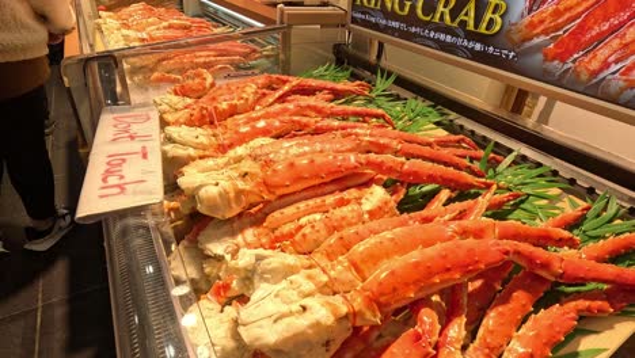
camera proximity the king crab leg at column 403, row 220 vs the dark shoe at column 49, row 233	king crab leg
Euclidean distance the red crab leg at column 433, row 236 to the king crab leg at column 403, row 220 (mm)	70
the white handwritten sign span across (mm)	108
